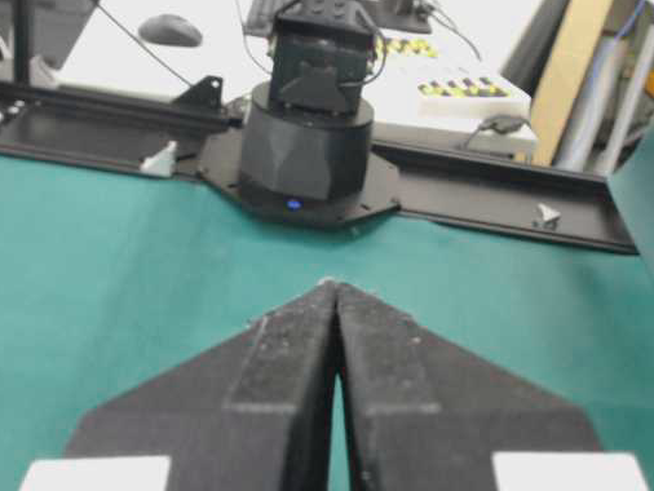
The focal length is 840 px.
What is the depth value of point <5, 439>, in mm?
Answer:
Point <5, 439> sits about 484 mm away.
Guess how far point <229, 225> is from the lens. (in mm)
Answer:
739 mm or so.
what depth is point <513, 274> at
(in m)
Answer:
0.755 m, roughly.
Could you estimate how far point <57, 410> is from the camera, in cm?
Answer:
Around 51.1 cm.
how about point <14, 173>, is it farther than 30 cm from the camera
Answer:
yes
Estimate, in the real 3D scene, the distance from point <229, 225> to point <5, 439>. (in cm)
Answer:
The distance is about 30.3 cm.
